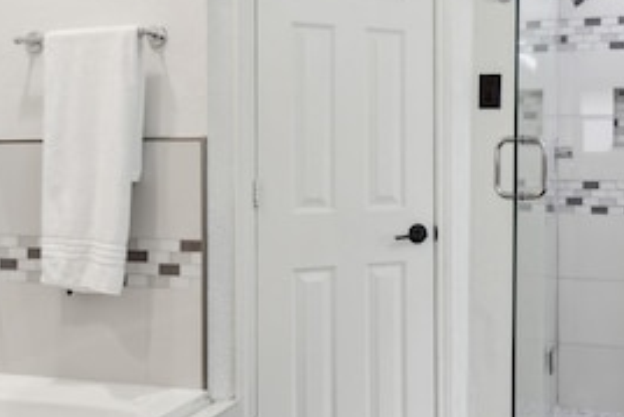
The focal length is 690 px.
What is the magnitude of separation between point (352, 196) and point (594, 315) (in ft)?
4.40

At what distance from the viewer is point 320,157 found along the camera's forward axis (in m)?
2.27

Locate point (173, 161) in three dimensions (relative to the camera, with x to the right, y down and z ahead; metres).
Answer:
(-0.41, -0.15, 2.23)

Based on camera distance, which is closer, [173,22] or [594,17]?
[173,22]

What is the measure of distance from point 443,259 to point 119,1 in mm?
1346

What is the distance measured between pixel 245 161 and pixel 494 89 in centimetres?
87

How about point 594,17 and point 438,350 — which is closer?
point 438,350

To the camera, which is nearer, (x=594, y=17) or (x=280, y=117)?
(x=280, y=117)

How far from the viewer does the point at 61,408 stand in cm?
223

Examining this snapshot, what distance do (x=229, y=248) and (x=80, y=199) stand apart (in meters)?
0.47

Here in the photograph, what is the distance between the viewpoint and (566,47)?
285cm

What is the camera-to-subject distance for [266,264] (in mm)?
2268

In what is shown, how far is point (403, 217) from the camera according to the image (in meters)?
2.32

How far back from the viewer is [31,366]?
2.48 metres

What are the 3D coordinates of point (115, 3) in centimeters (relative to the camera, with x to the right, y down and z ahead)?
(-61, -66, 228)

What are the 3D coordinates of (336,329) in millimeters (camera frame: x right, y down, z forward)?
(95, 396, 2322)

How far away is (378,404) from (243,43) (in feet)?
4.16

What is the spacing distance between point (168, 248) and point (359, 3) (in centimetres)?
99

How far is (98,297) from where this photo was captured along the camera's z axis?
2.36 m

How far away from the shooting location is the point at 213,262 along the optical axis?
7.30 feet

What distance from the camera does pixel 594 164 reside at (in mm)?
2841
